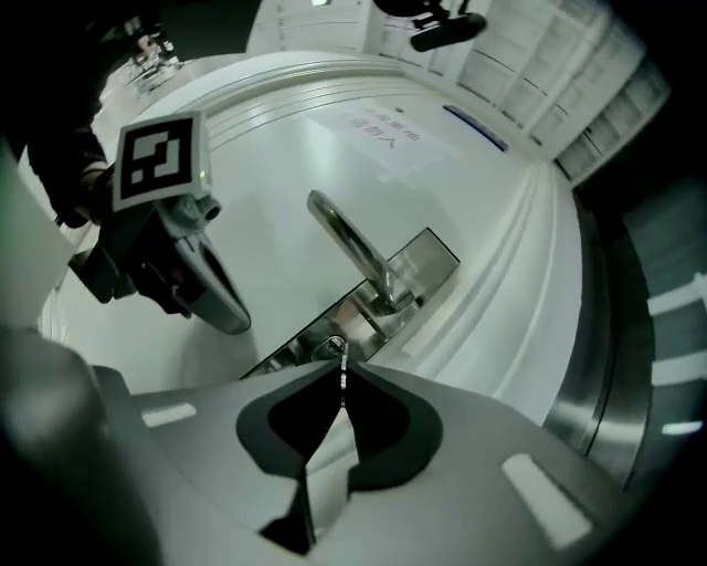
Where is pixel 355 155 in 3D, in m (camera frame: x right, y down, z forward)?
(0.005, -0.222, 0.259)

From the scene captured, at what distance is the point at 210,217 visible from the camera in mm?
128

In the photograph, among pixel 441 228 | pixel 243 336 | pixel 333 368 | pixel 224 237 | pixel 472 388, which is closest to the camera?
pixel 333 368

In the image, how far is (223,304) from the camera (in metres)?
0.114

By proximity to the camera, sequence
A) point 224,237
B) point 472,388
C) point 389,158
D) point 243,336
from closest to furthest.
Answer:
point 472,388, point 243,336, point 224,237, point 389,158

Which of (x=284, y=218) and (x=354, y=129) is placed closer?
(x=284, y=218)

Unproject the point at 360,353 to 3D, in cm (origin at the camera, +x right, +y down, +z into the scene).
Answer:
(0.8, 7.4, 15.7)

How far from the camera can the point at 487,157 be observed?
325mm

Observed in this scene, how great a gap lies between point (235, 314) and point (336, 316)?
9.5 cm

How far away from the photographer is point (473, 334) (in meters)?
0.147

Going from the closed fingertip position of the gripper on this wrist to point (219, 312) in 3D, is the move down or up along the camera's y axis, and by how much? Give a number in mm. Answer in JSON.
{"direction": "up", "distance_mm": 25}

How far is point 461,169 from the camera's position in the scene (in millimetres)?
283

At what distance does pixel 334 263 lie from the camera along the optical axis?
19.8cm

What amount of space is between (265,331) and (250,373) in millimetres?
51

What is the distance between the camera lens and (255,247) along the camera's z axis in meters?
0.197

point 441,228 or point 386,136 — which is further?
point 386,136

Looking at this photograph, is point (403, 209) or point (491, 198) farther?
point (491, 198)

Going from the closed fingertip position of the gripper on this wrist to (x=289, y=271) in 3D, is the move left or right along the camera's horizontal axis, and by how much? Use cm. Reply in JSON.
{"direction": "left", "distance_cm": 6.8}

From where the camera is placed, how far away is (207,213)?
120 millimetres

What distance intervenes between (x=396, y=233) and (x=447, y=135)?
40.1 centimetres

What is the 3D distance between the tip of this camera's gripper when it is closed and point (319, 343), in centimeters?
6.0

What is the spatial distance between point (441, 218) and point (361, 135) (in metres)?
0.241

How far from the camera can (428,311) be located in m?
0.178

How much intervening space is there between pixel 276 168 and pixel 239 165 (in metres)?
0.083

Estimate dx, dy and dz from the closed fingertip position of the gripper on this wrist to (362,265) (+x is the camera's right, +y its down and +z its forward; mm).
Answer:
(15, -63, 23)

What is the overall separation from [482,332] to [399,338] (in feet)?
0.299

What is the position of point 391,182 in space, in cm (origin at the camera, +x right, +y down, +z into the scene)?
(6.4, -15.5, 24.5)
